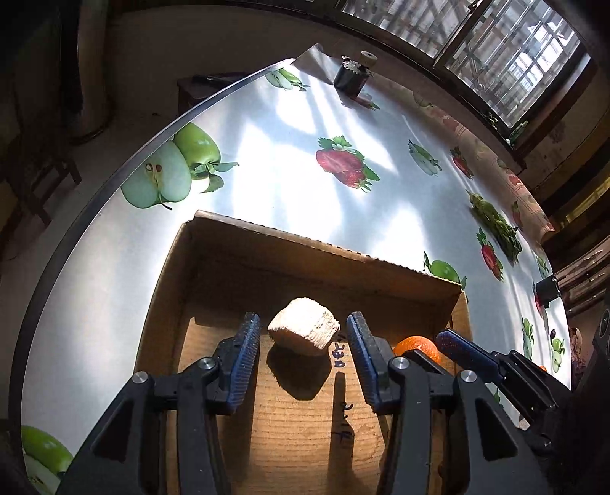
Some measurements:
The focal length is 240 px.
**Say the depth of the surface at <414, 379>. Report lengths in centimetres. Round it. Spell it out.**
Seven centimetres.

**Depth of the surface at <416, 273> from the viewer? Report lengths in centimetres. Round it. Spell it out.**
Fourteen centimetres.

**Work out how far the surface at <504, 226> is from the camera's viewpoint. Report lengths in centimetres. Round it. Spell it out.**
Thirty-one centimetres.

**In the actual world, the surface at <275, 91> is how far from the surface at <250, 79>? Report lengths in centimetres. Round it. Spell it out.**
Four centimetres.

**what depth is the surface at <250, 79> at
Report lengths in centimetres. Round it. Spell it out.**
Twenty-three centimetres.

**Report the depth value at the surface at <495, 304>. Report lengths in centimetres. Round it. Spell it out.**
Twenty-three centimetres.

